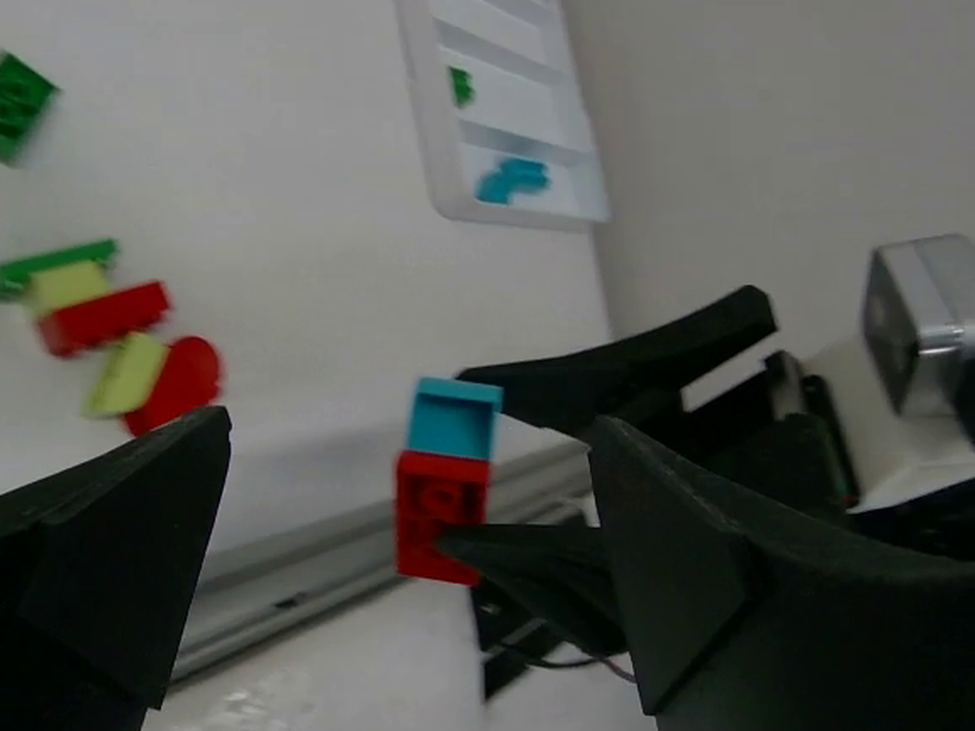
If a sensor reports each object's distance from the lens in meters, which reading would be lower, the red lego seen at (438, 489) or the pale yellow-green brick seen at (136, 358)?
Answer: The red lego
If the two objects were slid sideways until they lined up along the camera's line of sight, which would block the other from view, the cyan-blue lego seen at (453, 418) or the pale yellow-green brick seen at (136, 358)?
Answer: The cyan-blue lego
From the camera's view, which side of the cyan-blue lego seen at (453, 418) faces away from the pale yellow-green brick seen at (136, 358), left or right, so a sideways reach there won't hit the pale yellow-green brick seen at (136, 358)?
Answer: Right
Compared with the pale yellow-green brick seen at (136, 358), does the red lego seen at (438, 489) have more room between it and the photo's top edge?
Answer: Yes
